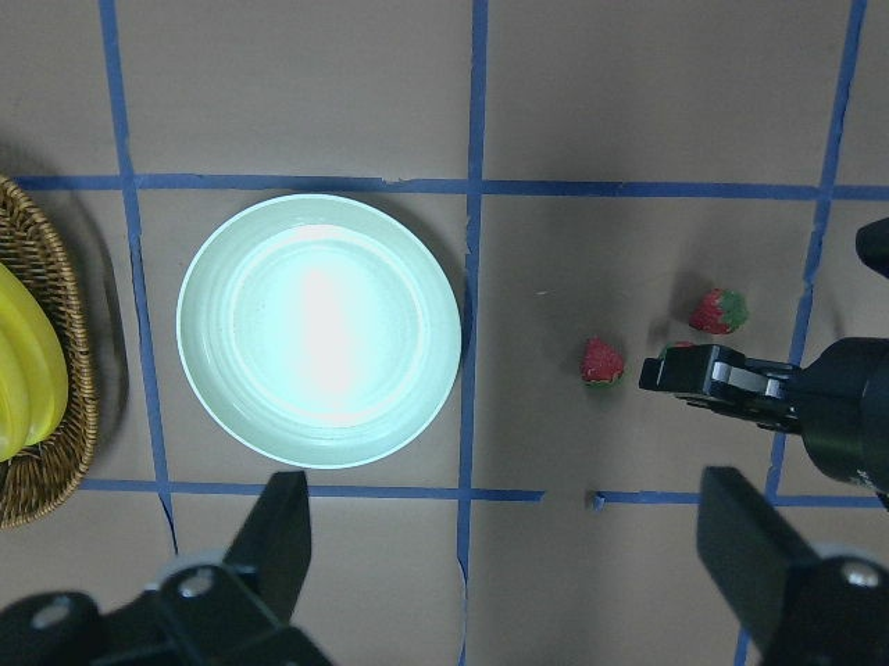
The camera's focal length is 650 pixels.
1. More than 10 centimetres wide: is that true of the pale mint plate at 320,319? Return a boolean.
True
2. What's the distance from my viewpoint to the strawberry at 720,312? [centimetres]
Approximately 43.5 centimetres.
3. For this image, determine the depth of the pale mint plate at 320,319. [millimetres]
Approximately 464 millimetres.
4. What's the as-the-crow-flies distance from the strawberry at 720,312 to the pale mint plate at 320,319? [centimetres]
Approximately 27.5 centimetres.
